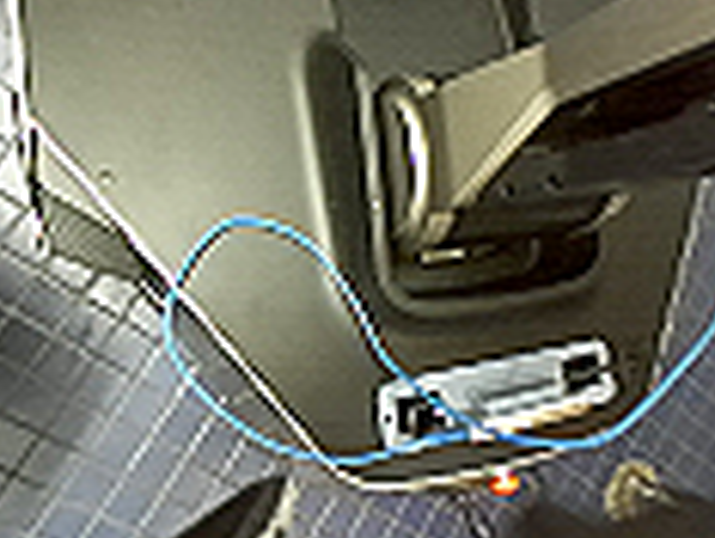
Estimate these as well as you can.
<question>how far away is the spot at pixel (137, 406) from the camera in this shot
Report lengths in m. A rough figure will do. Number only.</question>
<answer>0.64</answer>
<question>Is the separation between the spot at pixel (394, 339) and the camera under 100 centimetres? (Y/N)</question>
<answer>Y</answer>
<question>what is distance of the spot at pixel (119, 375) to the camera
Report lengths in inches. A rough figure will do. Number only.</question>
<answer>25</answer>
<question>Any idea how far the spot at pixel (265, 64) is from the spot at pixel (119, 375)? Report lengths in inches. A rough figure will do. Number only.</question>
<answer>16</answer>
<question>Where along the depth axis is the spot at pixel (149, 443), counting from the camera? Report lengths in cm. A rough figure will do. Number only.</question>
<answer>65</answer>
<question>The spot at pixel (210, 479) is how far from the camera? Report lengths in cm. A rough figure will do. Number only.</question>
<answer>67</answer>
